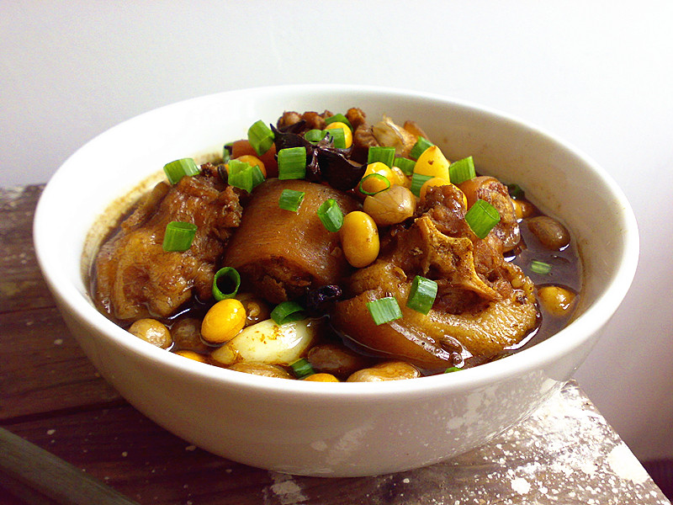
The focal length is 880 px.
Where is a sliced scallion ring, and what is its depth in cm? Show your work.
Pixel: (482, 218)
Endpoints: (480, 237), (484, 200)
Size in pixels = sqrt((484 - 480)**2 + (237 - 200)**2) = 37 px
Actual size ~ 1.2 cm
Depth = focal length * actual size / size in pixels = 880 * 1.2 / 37 = 28.5 cm
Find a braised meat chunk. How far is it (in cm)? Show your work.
Pixel: (459, 301)
Endpoints: (335, 305), (533, 286)
Size in pixels = sqrt((533 - 335)**2 + (305 - 286)**2) = 199 px
Actual size ~ 6.2 cm
Depth = focal length * actual size / size in pixels = 880 * 6.2 / 199 = 27.4 cm
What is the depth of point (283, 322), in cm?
27.6
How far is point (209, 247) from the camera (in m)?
0.29
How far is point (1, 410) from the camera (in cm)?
28.2
